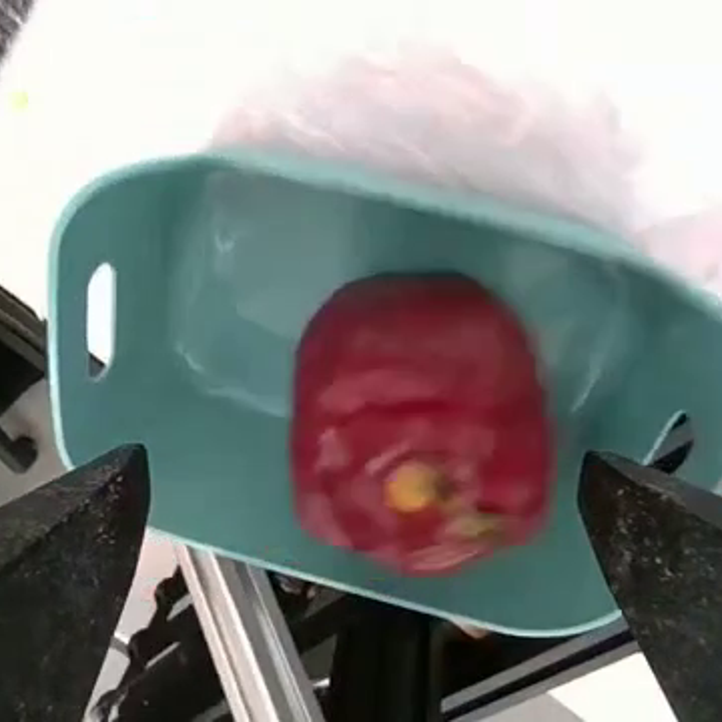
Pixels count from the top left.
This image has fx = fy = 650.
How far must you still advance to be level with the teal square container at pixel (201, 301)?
11.9cm.

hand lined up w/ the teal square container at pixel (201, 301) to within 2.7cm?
No.

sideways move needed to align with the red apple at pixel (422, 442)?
Right 1.7cm.

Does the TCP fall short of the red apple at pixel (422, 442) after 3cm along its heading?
Yes.

